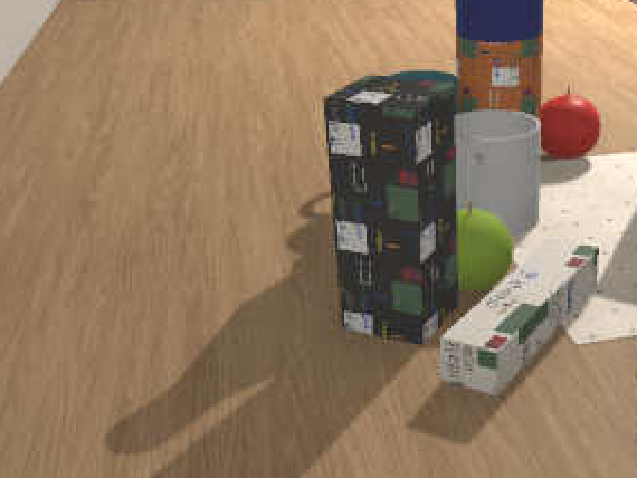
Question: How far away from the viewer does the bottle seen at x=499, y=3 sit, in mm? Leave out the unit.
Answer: 907

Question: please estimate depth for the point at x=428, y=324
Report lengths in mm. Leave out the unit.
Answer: 721

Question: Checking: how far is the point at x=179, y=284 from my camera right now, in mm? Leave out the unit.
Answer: 849

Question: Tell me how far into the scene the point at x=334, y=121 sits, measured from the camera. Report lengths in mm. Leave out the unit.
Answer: 682

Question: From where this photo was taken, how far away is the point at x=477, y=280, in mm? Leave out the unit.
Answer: 764

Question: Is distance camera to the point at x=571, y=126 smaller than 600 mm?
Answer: no

